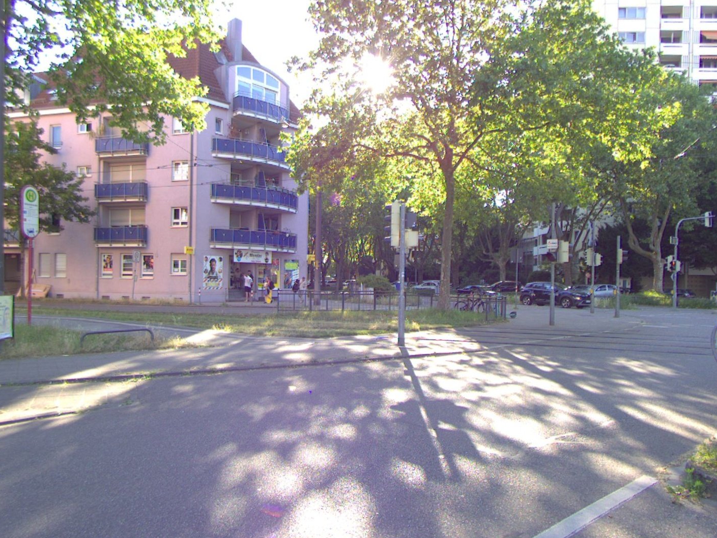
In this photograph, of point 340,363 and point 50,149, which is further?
point 50,149

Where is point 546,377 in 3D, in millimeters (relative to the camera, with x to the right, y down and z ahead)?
(3027, 1697, 8321)

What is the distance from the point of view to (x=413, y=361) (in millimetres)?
9847

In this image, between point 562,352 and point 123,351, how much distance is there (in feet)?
30.8

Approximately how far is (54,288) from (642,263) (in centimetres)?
5412

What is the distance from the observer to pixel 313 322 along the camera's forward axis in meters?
17.0

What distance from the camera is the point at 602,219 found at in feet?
198

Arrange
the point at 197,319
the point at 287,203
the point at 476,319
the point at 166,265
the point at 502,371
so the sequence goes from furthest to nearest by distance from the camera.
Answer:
1. the point at 287,203
2. the point at 166,265
3. the point at 476,319
4. the point at 197,319
5. the point at 502,371

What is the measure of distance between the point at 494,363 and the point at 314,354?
3502mm

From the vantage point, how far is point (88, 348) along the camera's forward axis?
10.5 meters

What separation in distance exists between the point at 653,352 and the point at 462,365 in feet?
16.4

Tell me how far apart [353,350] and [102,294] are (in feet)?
78.4

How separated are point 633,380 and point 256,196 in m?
27.1

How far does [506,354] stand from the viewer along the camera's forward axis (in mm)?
10862

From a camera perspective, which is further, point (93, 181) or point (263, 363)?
point (93, 181)

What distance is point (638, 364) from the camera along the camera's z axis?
983 centimetres

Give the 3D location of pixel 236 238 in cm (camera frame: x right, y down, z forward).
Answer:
(-778, -182, 3143)

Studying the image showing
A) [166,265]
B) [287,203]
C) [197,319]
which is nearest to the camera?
[197,319]

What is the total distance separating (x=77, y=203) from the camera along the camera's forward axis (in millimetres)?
29465

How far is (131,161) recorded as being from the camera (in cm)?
3178

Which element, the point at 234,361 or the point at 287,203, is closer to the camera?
the point at 234,361

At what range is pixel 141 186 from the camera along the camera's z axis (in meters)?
30.4

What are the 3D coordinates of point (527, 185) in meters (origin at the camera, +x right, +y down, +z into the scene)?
(7.00, -3.36, 21.46)
